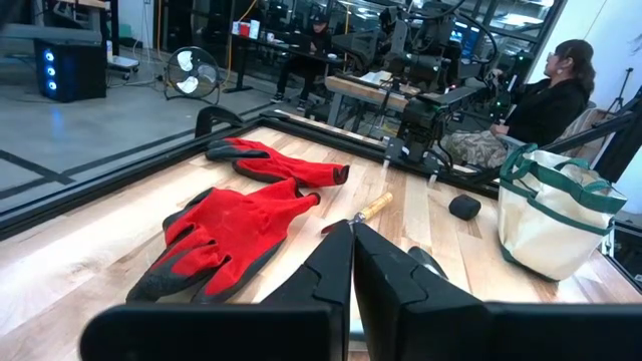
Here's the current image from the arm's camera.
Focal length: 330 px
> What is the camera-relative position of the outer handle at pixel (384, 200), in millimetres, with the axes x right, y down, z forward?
(99, 27, 525)
